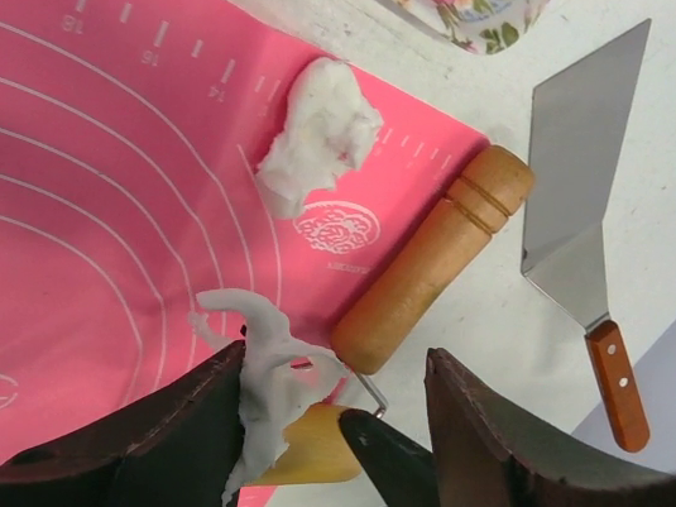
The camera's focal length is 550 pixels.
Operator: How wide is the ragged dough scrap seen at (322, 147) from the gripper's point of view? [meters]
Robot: Something like 0.028 m.
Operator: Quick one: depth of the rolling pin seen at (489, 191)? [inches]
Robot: Maybe 8.8 in.
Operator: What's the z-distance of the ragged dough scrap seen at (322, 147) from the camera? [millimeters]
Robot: Looks like 176 mm.
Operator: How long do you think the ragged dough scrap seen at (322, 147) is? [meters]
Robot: Roughly 0.051 m.
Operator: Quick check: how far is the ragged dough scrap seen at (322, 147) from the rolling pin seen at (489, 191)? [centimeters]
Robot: Approximately 8.1 cm.
